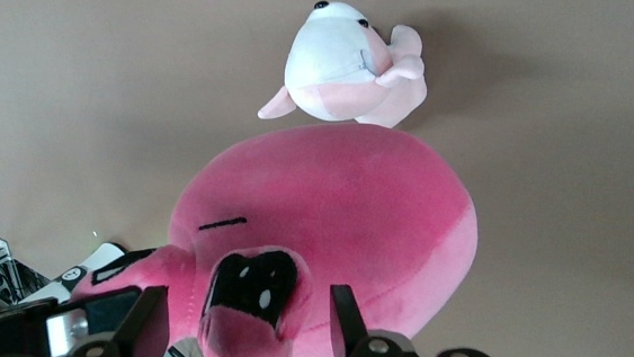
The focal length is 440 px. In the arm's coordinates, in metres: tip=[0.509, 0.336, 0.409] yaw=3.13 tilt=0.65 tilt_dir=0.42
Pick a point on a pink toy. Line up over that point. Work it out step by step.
Pink toy: pixel (300, 211)
Going straight down, the gripper lands at: (247, 303)
Offset right in the picture ≈ -0.004 m
Offset up in the picture ≈ 0.017 m
Picture right, in the arm's axes = (cos(yaw), sin(yaw)) = (cos(3.13), sin(3.13)) = (-1.000, 0.012)
Picture up, in the arm's axes = (-sin(yaw), cos(yaw)) = (-0.012, -1.000)
Move = offset right × picture right + offset up × picture up = -0.004 × (-1.000, 0.012) + 0.017 × (-0.012, -1.000) = (0.004, -0.017) m
New position = tip + move = (0.509, 0.336) + (0.004, -0.017) = (0.513, 0.319) m
Distance to move = √(0.004² + (-0.017)²) = 0.017 m
Lined up before the move (within 0.02 m)? 0.017 < 0.02, so yes
